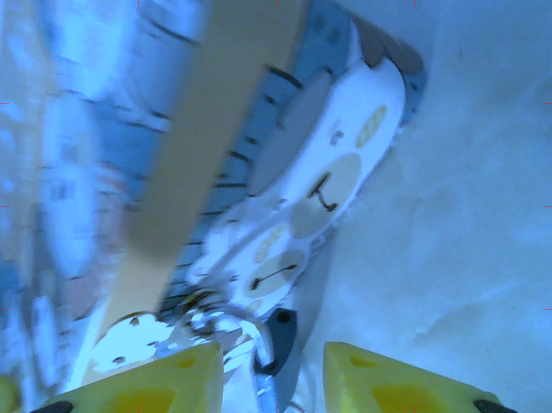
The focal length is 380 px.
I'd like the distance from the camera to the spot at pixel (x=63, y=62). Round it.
Around 9 centimeters
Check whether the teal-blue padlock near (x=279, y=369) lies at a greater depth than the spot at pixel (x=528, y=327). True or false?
True
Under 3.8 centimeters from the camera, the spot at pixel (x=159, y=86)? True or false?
False
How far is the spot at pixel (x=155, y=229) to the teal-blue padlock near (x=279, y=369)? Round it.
Around 6 centimeters
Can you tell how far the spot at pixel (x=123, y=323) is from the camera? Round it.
Around 9 centimeters
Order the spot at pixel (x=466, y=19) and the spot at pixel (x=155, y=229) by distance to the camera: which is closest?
The spot at pixel (x=155, y=229)
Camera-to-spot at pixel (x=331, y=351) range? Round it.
Around 8 centimeters
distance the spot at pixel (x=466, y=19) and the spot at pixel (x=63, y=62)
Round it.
Around 10 centimeters
